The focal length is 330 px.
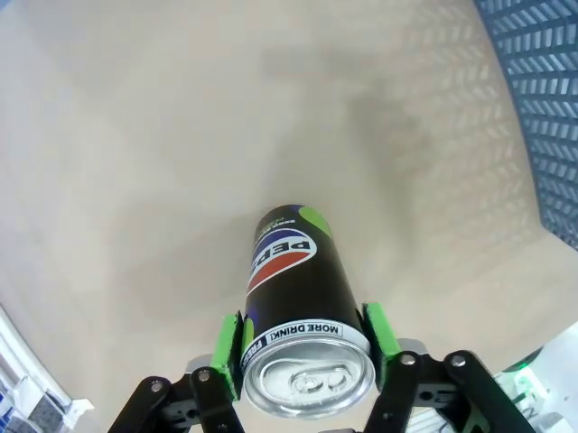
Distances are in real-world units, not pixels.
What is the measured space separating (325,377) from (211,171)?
169 millimetres

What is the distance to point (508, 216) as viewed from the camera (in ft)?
0.815

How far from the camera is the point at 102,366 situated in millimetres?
291

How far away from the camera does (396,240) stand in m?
0.252

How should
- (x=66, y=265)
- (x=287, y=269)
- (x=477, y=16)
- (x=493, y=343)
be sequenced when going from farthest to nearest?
(x=493, y=343) > (x=66, y=265) > (x=477, y=16) > (x=287, y=269)

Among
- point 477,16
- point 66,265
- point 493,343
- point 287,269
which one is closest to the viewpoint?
point 287,269

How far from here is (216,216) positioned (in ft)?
0.796

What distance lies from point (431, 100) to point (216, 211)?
0.598ft

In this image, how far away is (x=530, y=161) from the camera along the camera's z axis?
0.232 metres

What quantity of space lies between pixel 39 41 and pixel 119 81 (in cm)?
10.2

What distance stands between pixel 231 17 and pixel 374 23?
102 millimetres

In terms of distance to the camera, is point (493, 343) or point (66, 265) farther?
point (493, 343)

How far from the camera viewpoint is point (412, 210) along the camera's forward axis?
245mm

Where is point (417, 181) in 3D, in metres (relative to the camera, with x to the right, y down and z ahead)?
(0.098, -0.031, 0.238)

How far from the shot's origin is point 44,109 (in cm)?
21.0

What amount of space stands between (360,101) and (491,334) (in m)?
0.273

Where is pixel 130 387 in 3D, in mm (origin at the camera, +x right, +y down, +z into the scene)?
(-175, 183, 300)

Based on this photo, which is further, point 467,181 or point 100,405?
point 100,405

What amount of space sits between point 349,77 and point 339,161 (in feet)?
0.203

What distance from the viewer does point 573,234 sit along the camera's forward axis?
0.196 meters

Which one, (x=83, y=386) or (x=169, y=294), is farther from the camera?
(x=83, y=386)

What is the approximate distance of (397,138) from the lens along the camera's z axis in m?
0.227

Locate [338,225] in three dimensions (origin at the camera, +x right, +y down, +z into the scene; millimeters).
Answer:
(37, 3, 247)
